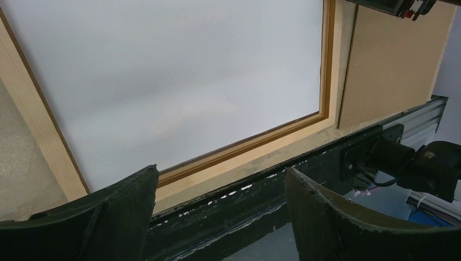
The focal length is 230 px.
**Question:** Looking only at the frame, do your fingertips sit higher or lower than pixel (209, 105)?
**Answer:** lower

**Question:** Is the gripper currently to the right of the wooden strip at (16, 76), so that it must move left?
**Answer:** yes

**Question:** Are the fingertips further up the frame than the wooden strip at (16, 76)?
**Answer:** no

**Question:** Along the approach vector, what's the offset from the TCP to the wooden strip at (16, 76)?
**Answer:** approximately 61 millimeters

